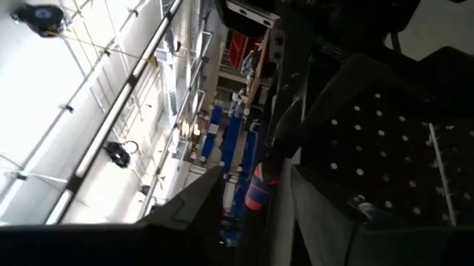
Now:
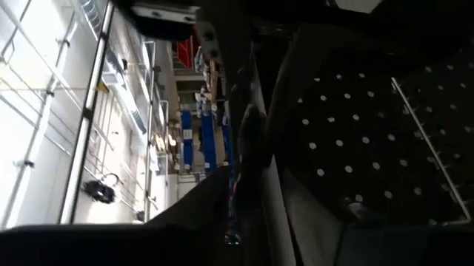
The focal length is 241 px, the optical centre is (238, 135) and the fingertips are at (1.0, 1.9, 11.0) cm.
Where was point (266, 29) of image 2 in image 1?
[327, 49]
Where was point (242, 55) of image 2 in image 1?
[303, 64]
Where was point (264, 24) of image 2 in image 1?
[326, 45]
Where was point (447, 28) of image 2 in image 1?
out of view
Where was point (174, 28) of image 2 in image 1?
[250, 26]
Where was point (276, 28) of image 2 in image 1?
[335, 51]
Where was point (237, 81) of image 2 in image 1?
[289, 83]
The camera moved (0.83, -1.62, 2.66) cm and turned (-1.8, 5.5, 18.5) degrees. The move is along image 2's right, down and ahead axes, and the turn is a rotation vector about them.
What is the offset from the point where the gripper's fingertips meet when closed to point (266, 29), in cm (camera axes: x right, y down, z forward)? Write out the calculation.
Match in image 1: (327, 49)
Lens distortion: small
Corrected for the turn = (327, 49) rotated by (1.8, -5.5, -18.5) degrees = (271, 23)
Disparity in y = 23 - 29 = -6 px, too small to triangulate
Depth by eye ≈ 13.2 cm
Right of the camera = (x - centre x) × depth / focal length = (266 - 238) × 13.2 / 241 = 1.5 cm
Down from the camera = (y - centre y) × depth / focal length = (29 - 135) × 13.2 / 241 = -5.8 cm
From the fingertips = (right, down, depth) - fingertips = (1.5, -5.8, 13.2) - (1.0, 1.9, 11.0) = (0.5, -7.7, 2.2) cm
Would closing now pinch that exact spot? no
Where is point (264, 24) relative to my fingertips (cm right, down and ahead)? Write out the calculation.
Match in image 1: (326, 45)
Lens distortion: small
Corrected for the turn = (326, 45) rotated by (1.8, -5.5, -18.5) degrees = (268, 19)
Disparity in y = 19 - 24 = -5 px, too small to triangulate
Depth by eye ≈ 13.0 cm
Right of the camera = (x - centre x) × depth / focal length = (264 - 238) × 13.0 / 241 = 1.4 cm
Down from the camera = (y - centre y) × depth / focal length = (24 - 135) × 13.0 / 241 = -6.0 cm
From the fingertips = (right, down, depth) - fingertips = (1.4, -6.0, 13.0) - (1.0, 1.9, 11.0) = (0.4, -7.9, 2.0) cm
Would closing now pinch that exact spot? no
